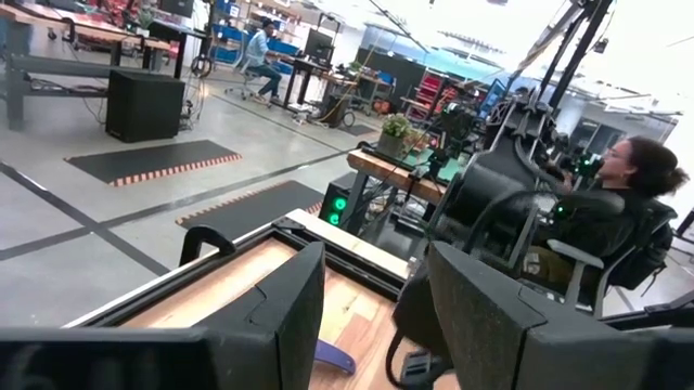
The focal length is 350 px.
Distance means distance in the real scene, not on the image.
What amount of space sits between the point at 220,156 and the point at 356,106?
2.908m

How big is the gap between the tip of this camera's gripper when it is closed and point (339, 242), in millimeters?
734

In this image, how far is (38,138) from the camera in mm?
2688

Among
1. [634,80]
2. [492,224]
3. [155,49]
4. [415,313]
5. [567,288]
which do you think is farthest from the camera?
[634,80]

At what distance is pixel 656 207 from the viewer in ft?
5.394

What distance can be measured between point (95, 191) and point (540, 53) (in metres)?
5.070

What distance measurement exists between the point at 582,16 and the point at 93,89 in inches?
156.96

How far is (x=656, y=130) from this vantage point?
4.482 m

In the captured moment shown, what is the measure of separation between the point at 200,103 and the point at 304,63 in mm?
1652

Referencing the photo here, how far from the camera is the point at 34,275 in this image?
153.4 cm

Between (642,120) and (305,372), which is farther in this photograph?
(642,120)

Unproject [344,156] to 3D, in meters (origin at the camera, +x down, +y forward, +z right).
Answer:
(-0.583, 4.962, -0.069)

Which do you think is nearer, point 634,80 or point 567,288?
point 567,288

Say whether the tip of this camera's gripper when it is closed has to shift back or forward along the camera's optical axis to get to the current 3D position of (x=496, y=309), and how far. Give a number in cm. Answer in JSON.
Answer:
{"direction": "back", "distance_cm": 4.2}

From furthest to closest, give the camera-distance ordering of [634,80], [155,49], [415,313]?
[634,80] → [155,49] → [415,313]

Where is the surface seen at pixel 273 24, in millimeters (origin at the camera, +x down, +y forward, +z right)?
(-2658, 5345, -1153)

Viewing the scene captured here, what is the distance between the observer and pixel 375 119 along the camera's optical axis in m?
5.816

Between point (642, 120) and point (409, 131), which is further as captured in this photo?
point (642, 120)

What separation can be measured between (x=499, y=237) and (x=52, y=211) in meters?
2.450

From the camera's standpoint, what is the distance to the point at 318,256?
0.092 meters

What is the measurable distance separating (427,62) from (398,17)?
31.33 inches

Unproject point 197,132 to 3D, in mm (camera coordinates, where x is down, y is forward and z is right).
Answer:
(-733, 3933, -1700)

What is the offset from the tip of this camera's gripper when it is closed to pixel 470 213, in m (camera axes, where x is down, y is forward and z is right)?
(-0.005, 0.199, 0.096)

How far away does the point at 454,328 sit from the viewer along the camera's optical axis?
8.7 cm

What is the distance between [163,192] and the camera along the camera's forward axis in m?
2.547

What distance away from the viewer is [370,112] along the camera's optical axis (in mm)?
5796

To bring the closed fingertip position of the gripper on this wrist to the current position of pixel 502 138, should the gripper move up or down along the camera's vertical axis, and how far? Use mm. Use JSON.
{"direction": "up", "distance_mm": 82}
